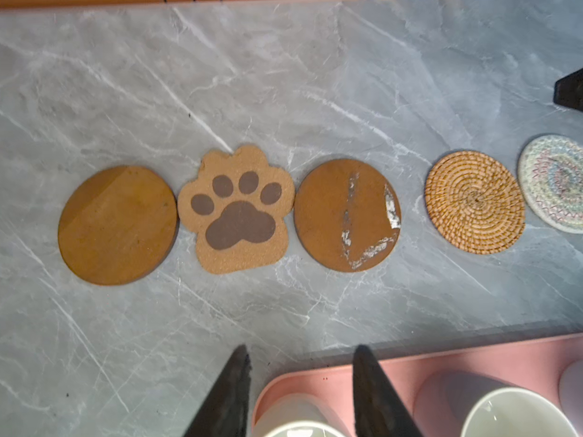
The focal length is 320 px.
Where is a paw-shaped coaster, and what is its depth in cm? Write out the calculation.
Location: (236, 202)
Edges: (227, 154), (249, 267)
Size in pixels = √((249 - 227)² + (267 - 154)²) = 115 px
True size ≈ 11.2 cm
Depth = focal length · true size / size in pixels = 320 · 11.2 / 115 = 31.2 cm
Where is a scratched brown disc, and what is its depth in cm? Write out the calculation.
Location: (346, 200)
Edges: (347, 159), (347, 271)
Size in pixels = 271 - 159 = 112 px
True size ≈ 10.7 cm
Depth = focal length · true size / size in pixels = 320 · 10.7 / 112 = 30.6 cm
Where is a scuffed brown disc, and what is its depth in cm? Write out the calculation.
Location: (120, 218)
Edges: (117, 166), (117, 284)
Size in pixels = 284 - 166 = 118 px
True size ≈ 10.8 cm
Depth = focal length · true size / size in pixels = 320 · 10.8 / 118 = 29.3 cm
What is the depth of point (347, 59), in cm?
38.9
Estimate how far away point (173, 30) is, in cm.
38.6
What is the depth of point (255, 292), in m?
0.30
